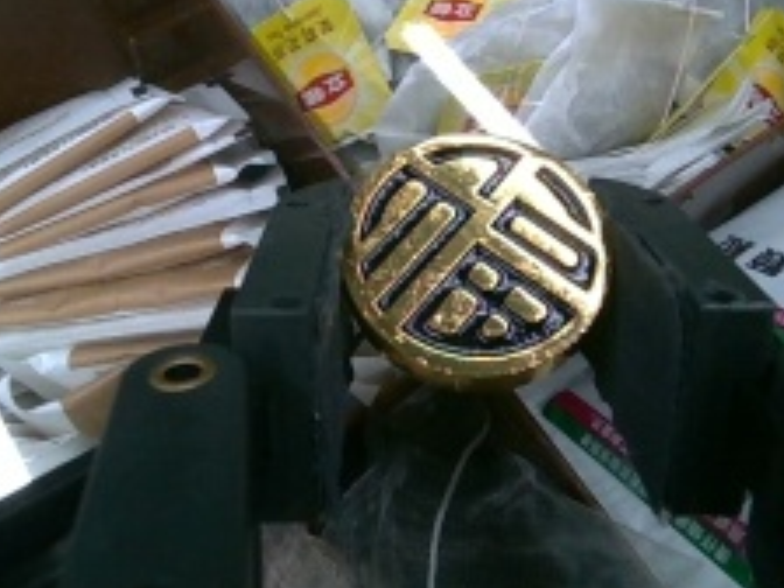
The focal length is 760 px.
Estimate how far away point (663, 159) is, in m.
0.135
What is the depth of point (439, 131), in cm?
14.5
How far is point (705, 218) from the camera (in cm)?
15.4
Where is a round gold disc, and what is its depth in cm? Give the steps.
Pixel: (474, 246)
Edges: (476, 138), (476, 386)
Apparent size = 386 - 138 = 248 px
Physical size ≈ 3.1 cm
Depth = focal length * physical size / apparent size = 760 * 3.1 / 248 = 9.5 cm
